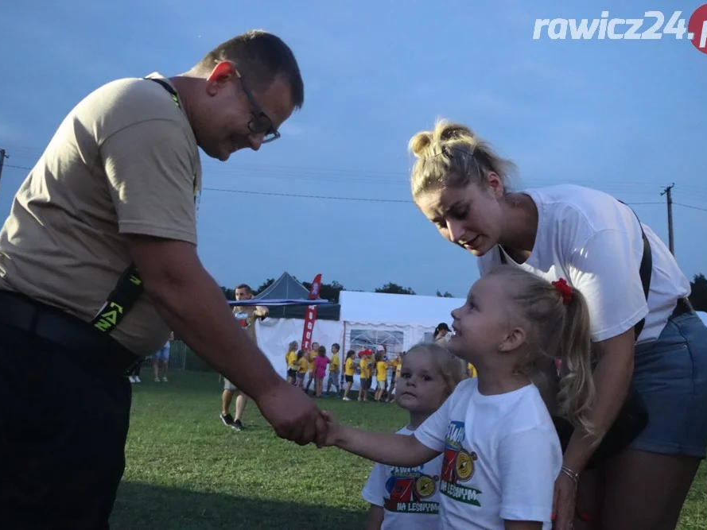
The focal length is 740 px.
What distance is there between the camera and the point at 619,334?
7.96 ft

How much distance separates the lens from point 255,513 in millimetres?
5418

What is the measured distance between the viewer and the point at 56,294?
209cm

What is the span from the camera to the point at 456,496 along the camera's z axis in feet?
7.87

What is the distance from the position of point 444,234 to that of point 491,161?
0.33 metres

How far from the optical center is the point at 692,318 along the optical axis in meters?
2.84

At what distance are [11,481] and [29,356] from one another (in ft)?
1.16

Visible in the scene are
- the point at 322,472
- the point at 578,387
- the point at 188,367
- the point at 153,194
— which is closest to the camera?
the point at 153,194

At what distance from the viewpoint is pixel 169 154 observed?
2052 millimetres

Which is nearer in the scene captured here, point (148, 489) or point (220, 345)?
point (220, 345)

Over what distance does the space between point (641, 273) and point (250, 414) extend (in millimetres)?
11892

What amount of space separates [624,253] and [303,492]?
4547 mm

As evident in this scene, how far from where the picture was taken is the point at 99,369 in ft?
7.07

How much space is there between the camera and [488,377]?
8.38 feet

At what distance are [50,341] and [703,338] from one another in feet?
7.57

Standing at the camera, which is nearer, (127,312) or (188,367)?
(127,312)

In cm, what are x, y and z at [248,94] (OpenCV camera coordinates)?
(-35, -56, 242)

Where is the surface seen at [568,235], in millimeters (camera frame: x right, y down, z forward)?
(734, -101, 2518)

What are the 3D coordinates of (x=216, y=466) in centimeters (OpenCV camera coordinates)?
(-137, 202, 737)

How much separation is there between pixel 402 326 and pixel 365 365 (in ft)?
7.28

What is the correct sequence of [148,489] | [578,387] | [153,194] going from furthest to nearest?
[148,489]
[578,387]
[153,194]

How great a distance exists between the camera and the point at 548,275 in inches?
107

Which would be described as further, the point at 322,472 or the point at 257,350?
the point at 322,472
